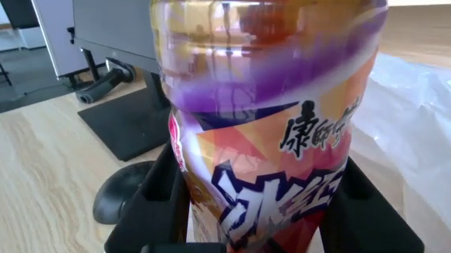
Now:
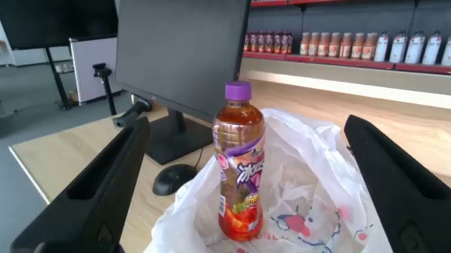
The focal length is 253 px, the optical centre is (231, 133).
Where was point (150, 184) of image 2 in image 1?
[92, 199]
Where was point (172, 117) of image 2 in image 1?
[150, 84]
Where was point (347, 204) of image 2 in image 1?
out of view
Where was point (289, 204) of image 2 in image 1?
hidden
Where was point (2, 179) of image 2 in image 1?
hidden
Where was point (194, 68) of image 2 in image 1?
out of view
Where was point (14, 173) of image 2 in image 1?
hidden
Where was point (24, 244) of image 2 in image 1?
on the gripper
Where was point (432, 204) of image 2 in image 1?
on the gripper
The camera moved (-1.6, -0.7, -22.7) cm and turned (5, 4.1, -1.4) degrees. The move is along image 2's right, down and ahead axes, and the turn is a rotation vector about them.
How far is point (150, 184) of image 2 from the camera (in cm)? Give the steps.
Match in image 1: (92, 199)
Lens distortion: small
With the camera's turn undone = (92, 199) rotated by (-5, -4.1, 1.4) degrees = (61, 223)
Shift in x = 61 - 150 = -89 px
Pixels from centre = 61 - 231 = -170 px
Depth = (focal length * move right - pixels from centre * move ahead) / shift = (253 * (-1.6) - (-170) * (-22.7)) / (-89) = (-404.8 - 3859) / (-89) = -4263.8 / (-89) = 47.9 cm
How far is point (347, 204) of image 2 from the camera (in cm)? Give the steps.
Match in image 1: out of view, so can't triangulate
Estimated depth ≈ 35.2 cm
